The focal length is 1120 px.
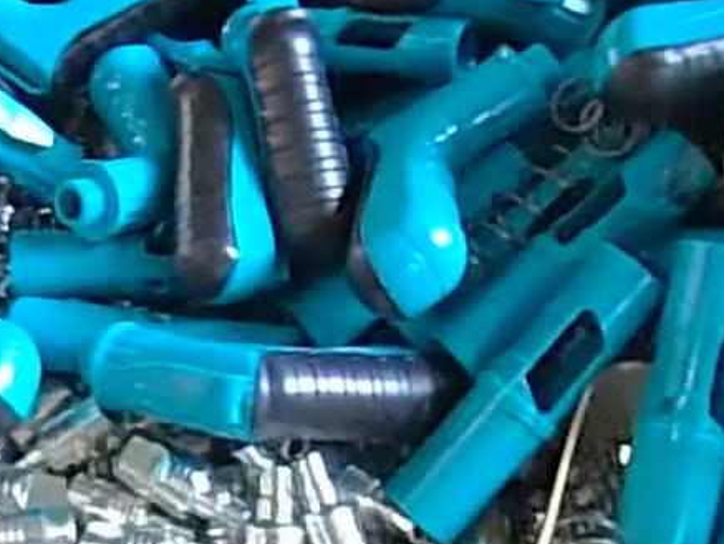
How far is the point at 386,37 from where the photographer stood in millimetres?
528

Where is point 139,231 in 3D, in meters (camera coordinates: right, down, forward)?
(-0.094, -0.017, 0.462)

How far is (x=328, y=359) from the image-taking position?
1.334 ft

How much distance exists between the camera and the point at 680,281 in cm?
40.9

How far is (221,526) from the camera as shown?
417 millimetres

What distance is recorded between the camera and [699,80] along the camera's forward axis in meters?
0.423

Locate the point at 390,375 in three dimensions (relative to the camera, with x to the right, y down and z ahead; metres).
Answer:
(0.008, 0.037, 0.420)

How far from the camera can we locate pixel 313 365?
401 millimetres

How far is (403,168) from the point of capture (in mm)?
439

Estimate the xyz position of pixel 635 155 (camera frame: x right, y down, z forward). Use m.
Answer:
(0.101, -0.046, 0.448)

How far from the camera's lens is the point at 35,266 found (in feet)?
1.510

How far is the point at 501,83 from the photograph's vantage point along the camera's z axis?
0.470m
